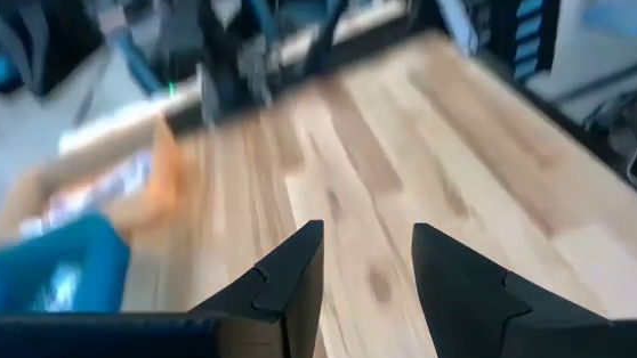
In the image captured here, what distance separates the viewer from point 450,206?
0.38m

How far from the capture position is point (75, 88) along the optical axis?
360.9 cm

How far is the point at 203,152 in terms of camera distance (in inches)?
23.86

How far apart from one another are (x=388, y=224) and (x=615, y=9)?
53.8 cm

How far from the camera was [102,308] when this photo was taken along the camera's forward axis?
15.90 inches

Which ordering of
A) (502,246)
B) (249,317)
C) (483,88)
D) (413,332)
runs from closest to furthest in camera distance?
(249,317)
(413,332)
(502,246)
(483,88)

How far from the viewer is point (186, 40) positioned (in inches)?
21.80

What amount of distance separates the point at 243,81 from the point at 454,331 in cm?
60.8

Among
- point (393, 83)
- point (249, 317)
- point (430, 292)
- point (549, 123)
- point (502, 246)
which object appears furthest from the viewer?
point (393, 83)

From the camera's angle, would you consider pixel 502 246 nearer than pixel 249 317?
No

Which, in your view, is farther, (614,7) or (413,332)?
(614,7)

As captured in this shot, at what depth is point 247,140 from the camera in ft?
1.93

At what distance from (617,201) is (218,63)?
54.9 cm

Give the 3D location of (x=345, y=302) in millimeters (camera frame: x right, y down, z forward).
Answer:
(26, 118, 351)

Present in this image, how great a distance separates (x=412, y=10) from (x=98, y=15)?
0.50m

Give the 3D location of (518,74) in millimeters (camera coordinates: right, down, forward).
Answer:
(401, -209, 719)

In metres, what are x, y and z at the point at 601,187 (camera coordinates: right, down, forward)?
(0.273, 0.008, 0.342)

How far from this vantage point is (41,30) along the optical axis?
0.31 meters

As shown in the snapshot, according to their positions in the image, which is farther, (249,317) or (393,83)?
(393,83)

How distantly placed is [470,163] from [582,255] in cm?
14.7

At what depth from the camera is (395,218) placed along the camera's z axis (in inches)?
15.67

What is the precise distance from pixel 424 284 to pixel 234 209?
42.0 centimetres

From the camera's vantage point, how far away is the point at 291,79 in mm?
646
